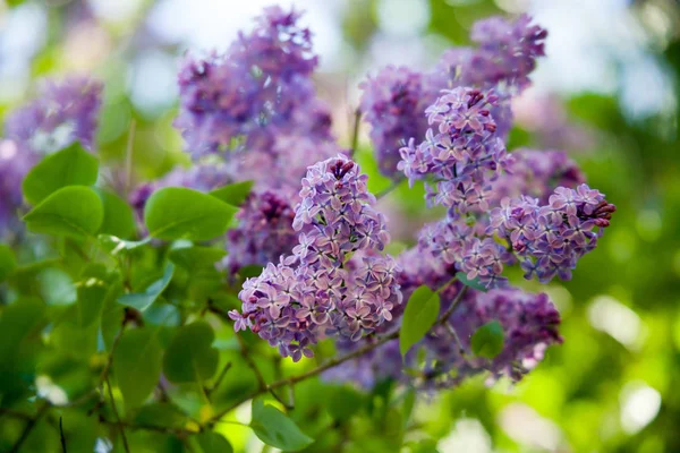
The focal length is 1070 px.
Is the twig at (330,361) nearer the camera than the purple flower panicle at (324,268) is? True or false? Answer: False.
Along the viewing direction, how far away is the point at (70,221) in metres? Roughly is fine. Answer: 0.72
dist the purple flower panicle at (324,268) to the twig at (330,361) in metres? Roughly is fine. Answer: 0.14
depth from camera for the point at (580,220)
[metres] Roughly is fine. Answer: 0.64
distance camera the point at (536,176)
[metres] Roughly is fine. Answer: 0.82
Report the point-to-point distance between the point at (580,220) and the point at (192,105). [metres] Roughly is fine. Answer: 0.33
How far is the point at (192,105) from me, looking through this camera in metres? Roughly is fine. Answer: 0.83
